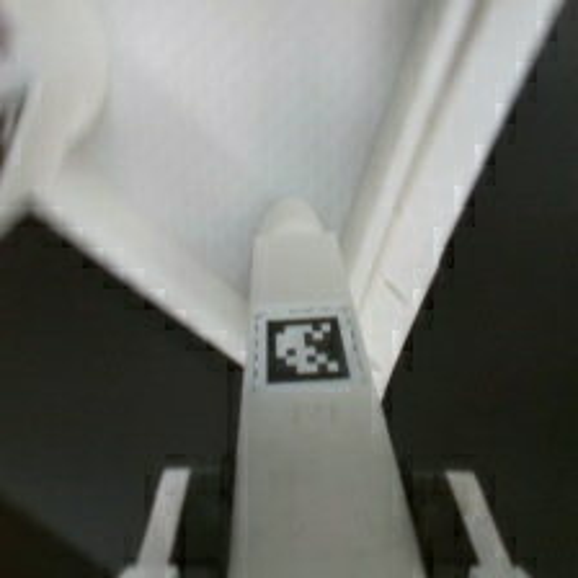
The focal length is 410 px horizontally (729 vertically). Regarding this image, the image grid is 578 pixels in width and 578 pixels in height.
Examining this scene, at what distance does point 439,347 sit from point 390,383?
2.7 centimetres

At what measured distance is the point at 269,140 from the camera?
0.576ft

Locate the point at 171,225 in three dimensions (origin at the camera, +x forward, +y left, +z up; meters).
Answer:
(0.179, 0.053, 0.014)

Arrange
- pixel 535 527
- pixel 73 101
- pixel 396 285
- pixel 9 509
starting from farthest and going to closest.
pixel 535 527, pixel 9 509, pixel 396 285, pixel 73 101

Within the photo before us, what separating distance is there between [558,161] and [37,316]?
0.245 m

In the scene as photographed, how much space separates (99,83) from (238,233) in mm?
65

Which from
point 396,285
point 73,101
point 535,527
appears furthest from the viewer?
point 535,527

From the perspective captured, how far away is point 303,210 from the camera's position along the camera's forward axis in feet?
0.588

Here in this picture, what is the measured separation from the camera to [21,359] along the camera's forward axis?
0.189 meters

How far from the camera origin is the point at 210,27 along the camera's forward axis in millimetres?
165

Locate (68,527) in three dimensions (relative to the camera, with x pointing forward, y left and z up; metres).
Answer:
(0.209, 0.115, -0.070)

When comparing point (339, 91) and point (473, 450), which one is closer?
point (339, 91)

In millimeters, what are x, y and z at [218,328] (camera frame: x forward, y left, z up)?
(162, 30, -10)

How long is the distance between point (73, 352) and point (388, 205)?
0.483ft

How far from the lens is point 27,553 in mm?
209

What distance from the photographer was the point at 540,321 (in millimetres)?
209

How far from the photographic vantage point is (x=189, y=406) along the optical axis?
0.660 ft

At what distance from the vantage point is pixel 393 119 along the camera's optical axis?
0.557ft

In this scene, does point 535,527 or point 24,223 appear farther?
point 535,527

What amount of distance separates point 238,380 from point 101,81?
96 millimetres

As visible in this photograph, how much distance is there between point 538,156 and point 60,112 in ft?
0.652

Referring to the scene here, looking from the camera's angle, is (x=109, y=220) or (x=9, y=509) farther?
(x=9, y=509)

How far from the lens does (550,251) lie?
202 mm
